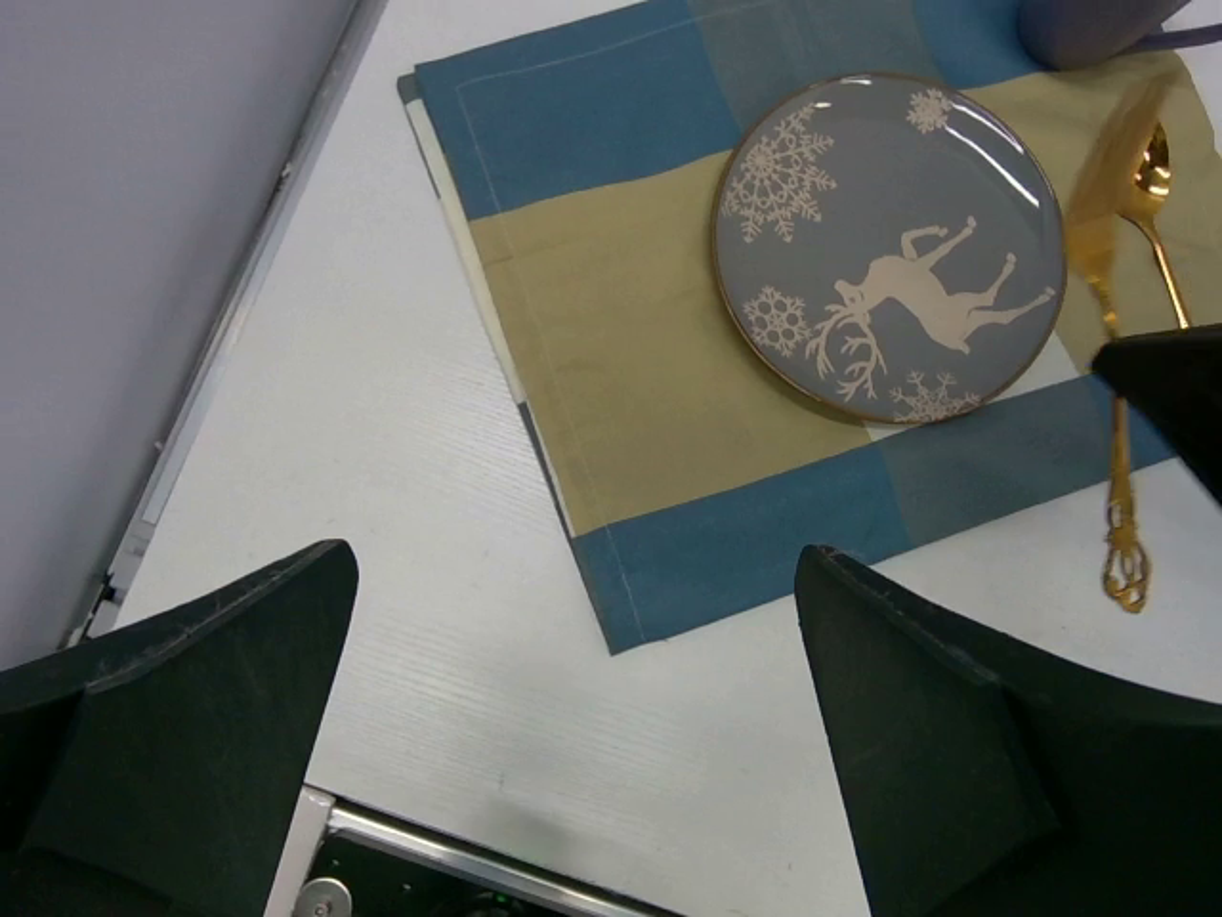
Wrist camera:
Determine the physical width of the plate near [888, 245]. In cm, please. About 21.2 cm
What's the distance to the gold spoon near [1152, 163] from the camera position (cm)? About 45.3 cm
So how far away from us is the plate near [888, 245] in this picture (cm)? About 44.4 cm
